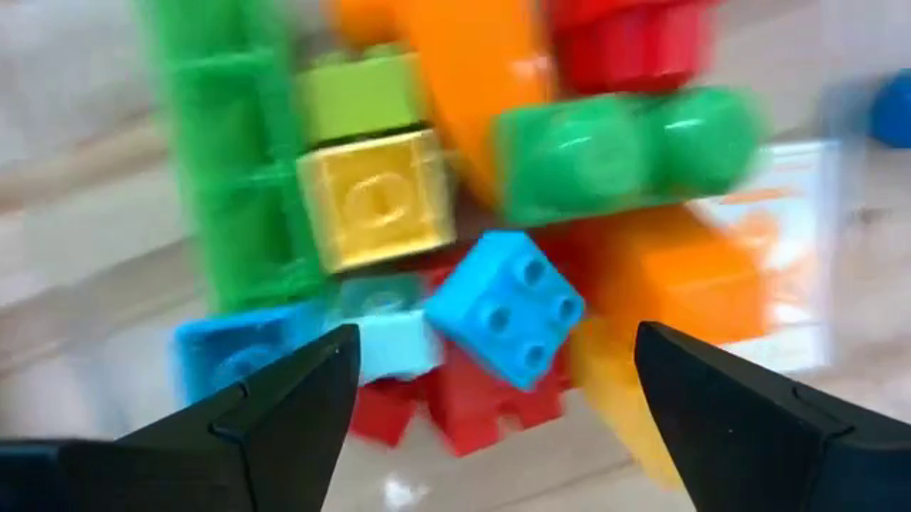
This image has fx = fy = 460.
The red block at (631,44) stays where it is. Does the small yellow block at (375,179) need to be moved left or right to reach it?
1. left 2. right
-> 2.
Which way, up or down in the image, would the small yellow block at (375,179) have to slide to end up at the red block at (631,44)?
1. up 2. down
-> 1.
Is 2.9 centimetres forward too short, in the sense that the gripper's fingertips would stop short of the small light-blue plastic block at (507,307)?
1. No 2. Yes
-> 1.
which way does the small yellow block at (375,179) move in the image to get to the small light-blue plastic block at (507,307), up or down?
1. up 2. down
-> 2.
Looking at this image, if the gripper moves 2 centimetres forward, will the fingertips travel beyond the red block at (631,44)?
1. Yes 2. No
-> 2.
